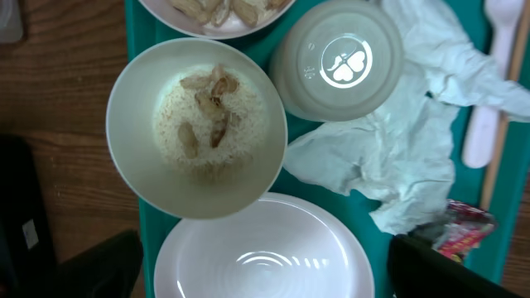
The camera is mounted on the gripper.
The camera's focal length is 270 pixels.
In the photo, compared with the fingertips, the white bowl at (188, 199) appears higher.
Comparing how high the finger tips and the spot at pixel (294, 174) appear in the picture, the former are lower.
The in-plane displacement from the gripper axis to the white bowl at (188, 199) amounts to 5.7 centimetres to the left and 4.9 centimetres down.
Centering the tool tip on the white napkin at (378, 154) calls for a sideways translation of 8.3 centimetres to the right.
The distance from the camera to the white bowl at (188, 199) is 19.9 centimetres.
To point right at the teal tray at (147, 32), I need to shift 8.9 centimetres to the left and 6.3 centimetres up.
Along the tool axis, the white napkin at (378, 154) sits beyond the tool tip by 10.5 centimetres.
